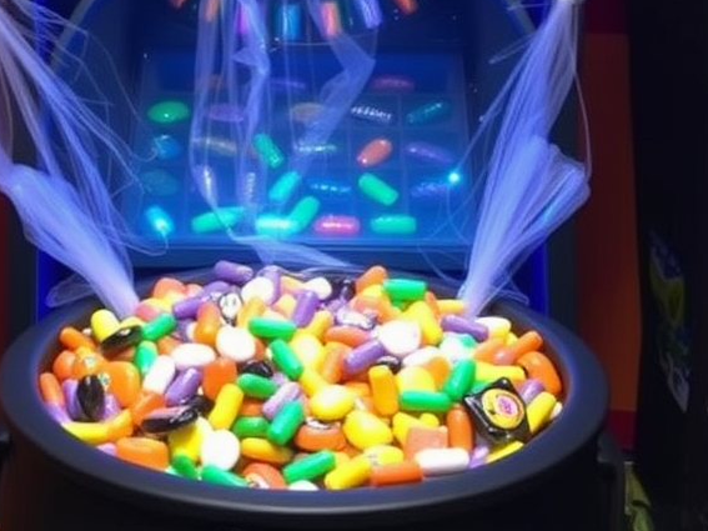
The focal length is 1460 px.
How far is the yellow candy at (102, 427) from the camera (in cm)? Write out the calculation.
Opposite edges: (63, 428), (131, 415)
True size: about 5.8 cm
Size in pixels = sqrt((131 - 63)^2 + (428 - 415)^2) = 69 px
Distance = focal length * true size / size in pixels = 1460 * 5.8 / 69 = 122.7 cm
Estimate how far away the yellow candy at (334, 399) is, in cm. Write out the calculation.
Opposite edges: (305, 401), (356, 401)
True size: about 4.4 cm
Size in pixels = 356 - 305 = 51 px
Distance = focal length * true size / size in pixels = 1460 * 4.4 / 51 = 126.0 cm
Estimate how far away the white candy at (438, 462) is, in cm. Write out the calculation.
Opposite edges: (415, 463), (469, 456)
True size: about 4.4 cm
Size in pixels = sqrt((469 - 415)^2 + (463 - 456)^2) = 54 px
Distance = focal length * true size / size in pixels = 1460 * 4.4 / 54 = 119.0 cm
